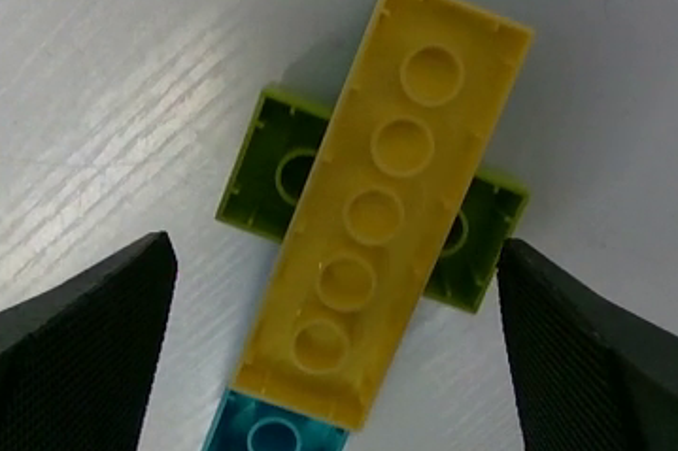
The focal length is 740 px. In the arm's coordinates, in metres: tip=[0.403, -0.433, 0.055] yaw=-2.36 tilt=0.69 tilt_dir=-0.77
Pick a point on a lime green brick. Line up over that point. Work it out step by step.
Lime green brick: at (265, 168)
Going straight down, the gripper lands at: (332, 249)
Offset right in the image ≈ -0.016 m
Offset up in the image ≈ 0.014 m
Image right, in the arm's axes = (cos(yaw), sin(yaw)) = (cos(-2.36), sin(-2.36)) = (-0.710, -0.704)
Image up, in the arm's axes = (-sin(yaw), cos(yaw)) = (0.704, -0.710)
Move = offset right × image right + offset up × image up = -0.016 × (-0.710, -0.704) + 0.014 × (0.704, -0.710) = (0.021, 0.001) m
Target = tip + move = (0.403, -0.433) + (0.021, 0.001) = (0.424, -0.432) m
Length of the move = √(0.021² + 0.001²) = 0.021 m
Lined up before moving (within 0.02 m)? 0.021 ≥ 0.02, so no
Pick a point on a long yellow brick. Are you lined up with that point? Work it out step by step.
Long yellow brick: at (382, 200)
Going straight down, the gripper lands at: (332, 249)
Offset right in the image ≈ 0.010 m
Offset up in the image ≈ 0.013 m
Image right, in the arm's axes = (cos(yaw), sin(yaw)) = (cos(-2.36), sin(-2.36)) = (-0.710, -0.704)
Image up, in the arm's axes = (-sin(yaw), cos(yaw)) = (0.704, -0.710)
Move = offset right × image right + offset up × image up = 0.010 × (-0.710, -0.704) + 0.013 × (0.704, -0.710) = (0.002, -0.016) m
Target = tip + move = (0.403, -0.433) + (0.002, -0.016) = (0.405, -0.449) m
Length of the move = √(0.002² + (-0.016)²) = 0.016 m
Lined up (within 0.02 m)? 0.016 < 0.02, so yes
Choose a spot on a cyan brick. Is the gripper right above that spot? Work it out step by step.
Cyan brick: at (265, 450)
Going straight down, the gripper lands at: (332, 249)
Offset right in the image ≈ -0.015 m
Offset up in the image ≈ -0.051 m
Image right, in the arm's axes = (cos(yaw), sin(yaw)) = (cos(-2.36), sin(-2.36)) = (-0.710, -0.704)
Image up, in the arm's axes = (-sin(yaw), cos(yaw)) = (0.704, -0.710)
Move = offset right × image right + offset up × image up = -0.015 × (-0.710, -0.704) + (-0.051) × (0.704, -0.710) = (-0.025, 0.047) m
Target = tip + move = (0.403, -0.433) + (-0.025, 0.047) = (0.378, -0.386) m
Length of the move = √((-0.025)² + 0.047²) = 0.053 m
Lined up (within 0.02 m)? 0.053 ≥ 0.02, so no
